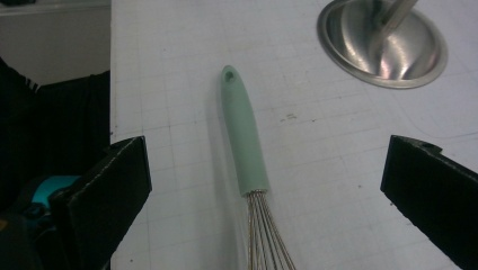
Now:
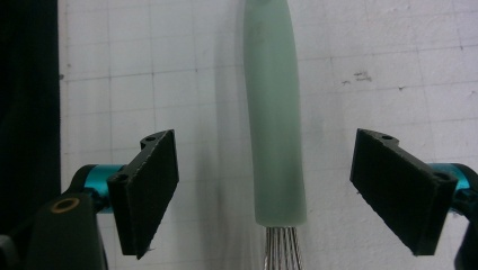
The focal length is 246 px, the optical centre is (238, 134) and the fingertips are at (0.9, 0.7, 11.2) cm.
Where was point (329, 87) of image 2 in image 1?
[273, 123]
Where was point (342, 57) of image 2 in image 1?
[278, 108]
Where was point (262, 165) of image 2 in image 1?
[240, 160]
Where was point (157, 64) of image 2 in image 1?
[171, 121]
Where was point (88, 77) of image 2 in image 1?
[128, 131]
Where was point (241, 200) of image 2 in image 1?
[230, 194]
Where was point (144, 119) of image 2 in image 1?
[165, 152]
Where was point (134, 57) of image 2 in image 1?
[157, 118]
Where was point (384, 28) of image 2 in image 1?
[298, 91]
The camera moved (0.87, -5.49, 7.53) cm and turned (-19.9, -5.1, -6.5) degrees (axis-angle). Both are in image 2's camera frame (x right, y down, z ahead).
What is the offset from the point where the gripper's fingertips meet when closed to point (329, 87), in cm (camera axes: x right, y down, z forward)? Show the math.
Same point in image 1: (273, 123)
Lens distortion: small
Without the rotation = (273, 123) rotated by (19.9, 5.1, 6.5) degrees = (306, 37)
Disparity in y = 37 − 87 = -50 px
Pixels from centre = 37 − 134 = -97 px
Depth = (focal length × move down − pixels from centre × move ahead) ÷ disparity = (246 × (-5.49) − (-97) × 7.53) ÷ (-50) = (-1350.54 − (-730.41)) ÷ (-50) = -620.13 ÷ (-50) = 12.4 cm
Right of the camera = (x − centre x) × depth ÷ focal length = (329 − 238) × 12.4 ÷ 246 = 4.6 cm
Down from the camera = (y − centre y) × depth ÷ focal length = (87 − 134) × 12.4 ÷ 246 = -2.4 cm
From the fingertips = (right, down, depth) − fingertips = (4.6, -2.4, 12.4) − (0.9, 0.7, 11.2) = (3.7, -3.1, 1.2) cm
Between the fingers? no
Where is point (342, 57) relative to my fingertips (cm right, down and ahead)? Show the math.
Same point in image 1: (278, 108)
Lens distortion: small
Without the rotation = (278, 108) rotated by (19.9, 5.1, 6.5) degrees = (315, 20)
Disparity in y = 20 − 57 = -37 px
Pixels from centre = 20 − 134 = -114 px
Depth = (focal length × move down − pixels from centre × move ahead) ÷ disparity = (246 × (-5.49) − (-114) × 7.53) ÷ (-37) = (-1350.54 − (-858.42)) ÷ (-37) = -492.12 ÷ (-37) = 13.3 cm
Right of the camera = (x − centre x) × depth ÷ focal length = (342 − 238) × 13.3 ÷ 246 = 5.6 cm
Down from the camera = (y − centre y) × depth ÷ focal length = (57 − 134) × 13.3 ÷ 246 = -4.2 cm
From the fingertips = (right, down, depth) − fingertips = (5.6, -4.2, 13.3) − (0.9, 0.7, 11.2) = (4.7, -4.9, 2.1) cm
Between the fingers? no
